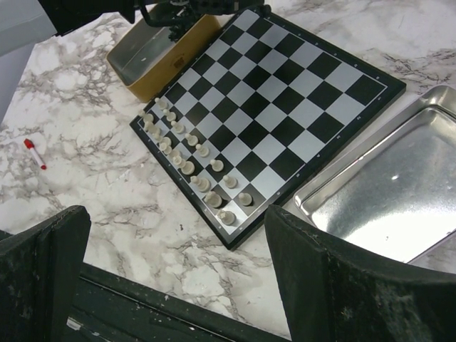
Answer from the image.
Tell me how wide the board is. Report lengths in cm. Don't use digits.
Twenty-eight centimetres
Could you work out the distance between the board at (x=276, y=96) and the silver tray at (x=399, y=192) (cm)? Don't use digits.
Nineteen centimetres
